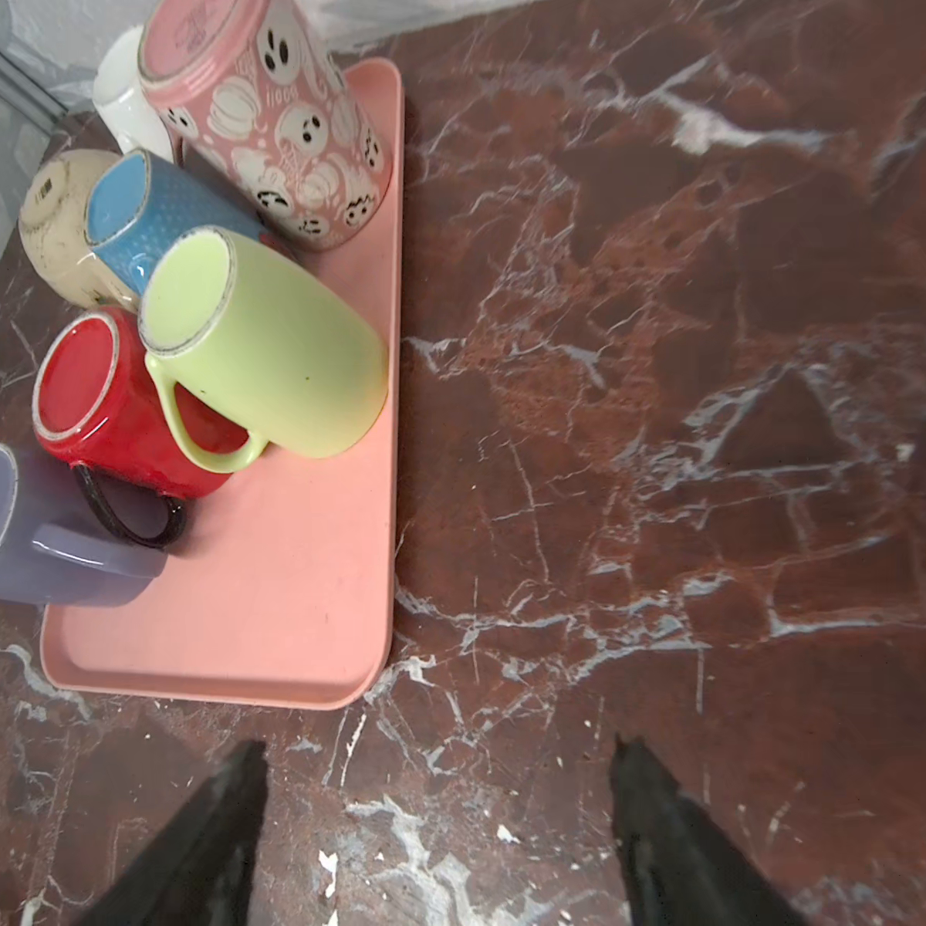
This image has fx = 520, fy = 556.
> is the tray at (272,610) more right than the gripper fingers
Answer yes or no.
No
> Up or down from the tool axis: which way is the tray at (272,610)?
Down
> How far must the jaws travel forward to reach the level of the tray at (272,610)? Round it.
0.16 m
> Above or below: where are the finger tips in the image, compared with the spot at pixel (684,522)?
Below
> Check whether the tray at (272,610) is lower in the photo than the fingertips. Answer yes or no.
No
